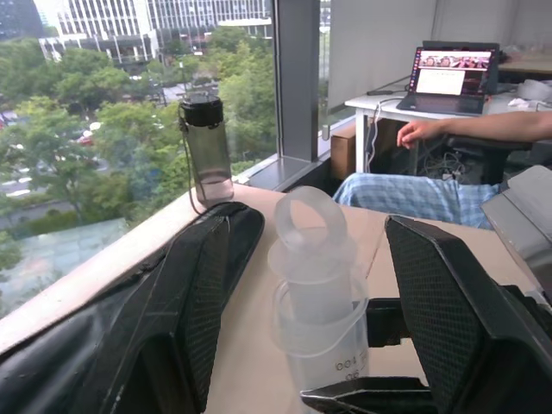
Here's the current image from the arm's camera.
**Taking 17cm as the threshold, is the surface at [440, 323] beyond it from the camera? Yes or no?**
No.

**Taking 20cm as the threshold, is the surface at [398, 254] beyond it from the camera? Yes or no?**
No.

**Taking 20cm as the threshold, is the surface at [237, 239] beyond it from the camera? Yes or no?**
Yes.

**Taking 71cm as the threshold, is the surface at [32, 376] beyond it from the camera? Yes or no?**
No.

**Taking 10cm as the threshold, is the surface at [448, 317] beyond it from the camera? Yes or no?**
No.

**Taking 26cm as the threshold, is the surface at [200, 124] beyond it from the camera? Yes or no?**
Yes.

